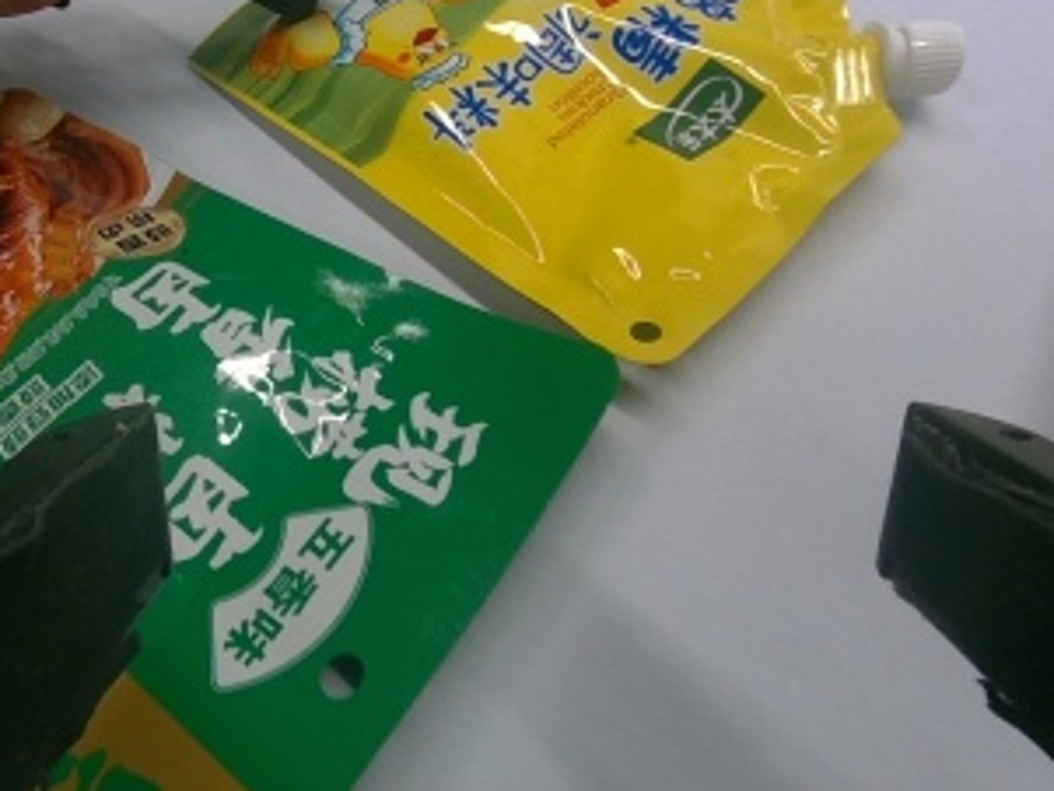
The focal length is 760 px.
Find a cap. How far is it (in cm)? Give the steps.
Position in the image: (919, 47)
Edges: (884, 61), (961, 61)
Apparent size = 961 - 884 = 77 px
Real size: about 2.1 cm
Depth = focal length * real size / apparent size = 760 * 2.1 / 77 = 20.7 cm
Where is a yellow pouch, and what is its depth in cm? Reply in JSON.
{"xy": [614, 120], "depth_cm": 20.8}
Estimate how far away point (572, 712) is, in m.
0.14
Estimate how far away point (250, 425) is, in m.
0.17
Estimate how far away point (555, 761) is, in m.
0.14
